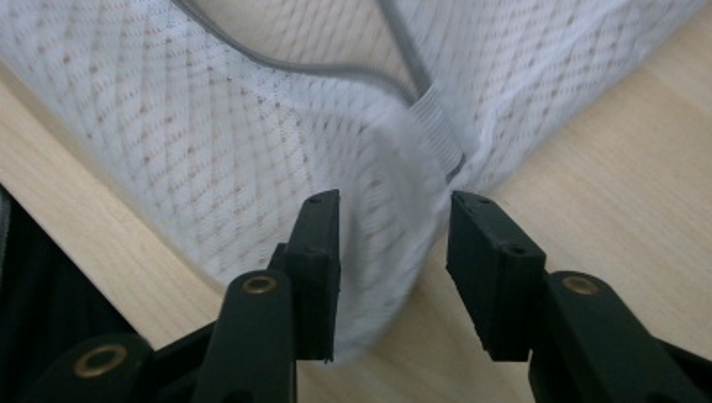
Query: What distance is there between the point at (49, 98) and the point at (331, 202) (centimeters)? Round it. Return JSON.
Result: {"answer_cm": 12}
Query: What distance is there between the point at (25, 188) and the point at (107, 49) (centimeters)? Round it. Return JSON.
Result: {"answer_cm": 6}
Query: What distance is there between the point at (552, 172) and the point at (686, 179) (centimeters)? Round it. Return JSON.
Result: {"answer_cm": 5}
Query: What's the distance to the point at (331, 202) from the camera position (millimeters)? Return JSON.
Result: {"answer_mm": 90}
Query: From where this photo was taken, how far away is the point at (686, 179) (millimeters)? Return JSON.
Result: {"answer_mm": 133}
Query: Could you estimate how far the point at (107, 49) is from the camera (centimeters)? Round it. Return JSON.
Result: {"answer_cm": 13}
